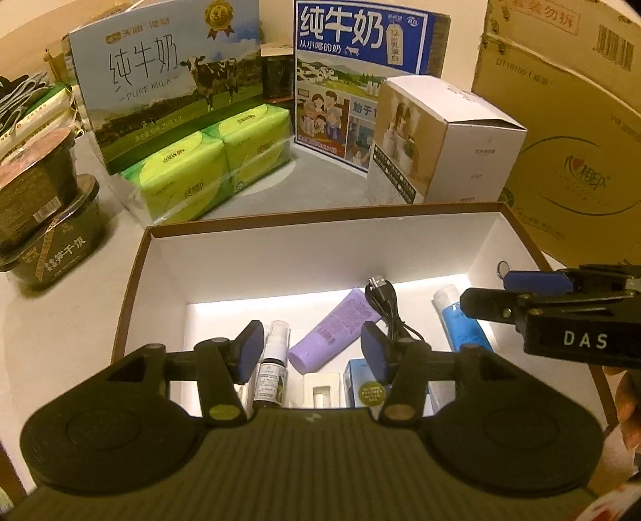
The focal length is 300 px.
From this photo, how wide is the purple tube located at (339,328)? About 3.3 centimeters, judging by the image.
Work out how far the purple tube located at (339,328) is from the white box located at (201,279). Roughly 14.1 centimeters in a straight line.
